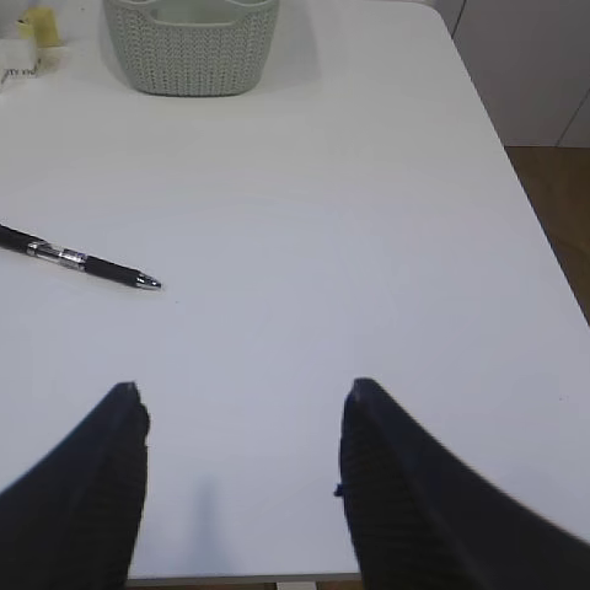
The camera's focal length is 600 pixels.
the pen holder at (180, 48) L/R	Left
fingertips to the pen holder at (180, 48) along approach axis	17 in
